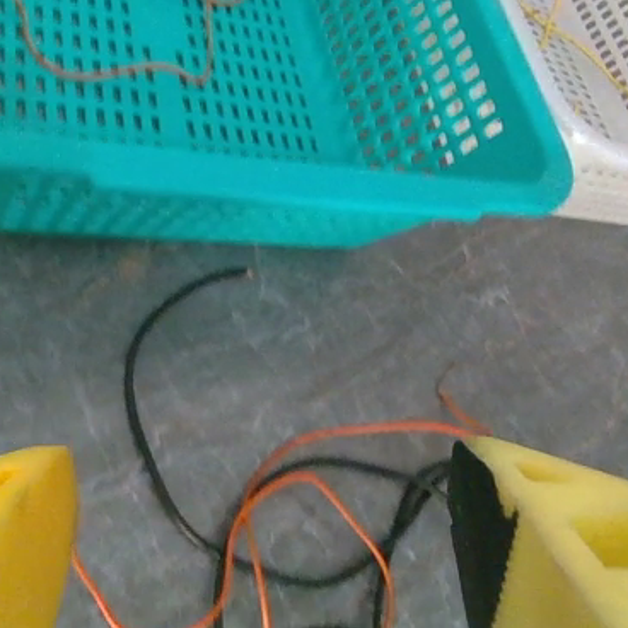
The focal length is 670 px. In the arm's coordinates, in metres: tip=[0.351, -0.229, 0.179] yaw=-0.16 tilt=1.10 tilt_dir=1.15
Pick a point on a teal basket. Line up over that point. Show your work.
Teal basket: at (369, 106)
Where the gripper would land: (37, 585)
Error right in the picture ≈ 0.128 m
Error up in the picture ≈ 0.230 m
Picture right, in the arm's axes = (cos(yaw), sin(yaw)) = (cos(-0.16), sin(-0.16)) = (0.987, -0.159)
Picture up, in the arm's axes = (-sin(yaw), cos(yaw)) = (0.159, 0.987)
Move = error right * picture right + error up * picture up = 0.128 * (0.987, -0.159) + 0.230 * (0.159, 0.987) = (0.163, 0.207) m
Goal = tip + move = (0.351, -0.229) + (0.163, 0.207) = (0.514, -0.022) m
Length of the move = sqrt(0.163^2 + 0.207^2) = 0.263 m
Already lined up (within 0.02 m)? 0.263 >= 0.02, so no
